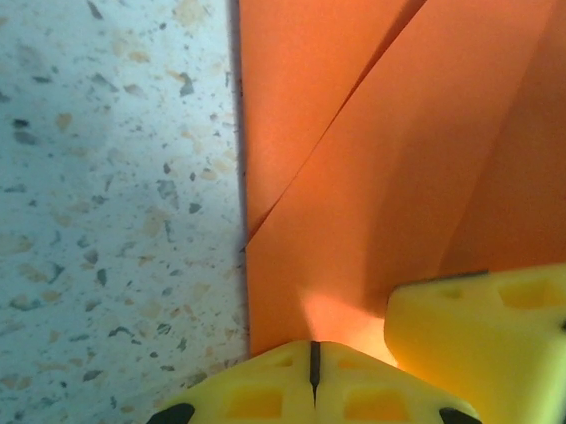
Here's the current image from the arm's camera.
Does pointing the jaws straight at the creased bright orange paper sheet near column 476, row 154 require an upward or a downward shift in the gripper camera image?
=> up
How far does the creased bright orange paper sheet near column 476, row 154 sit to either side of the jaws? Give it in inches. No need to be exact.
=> right: 2
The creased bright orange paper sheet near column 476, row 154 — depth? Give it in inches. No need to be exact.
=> 4
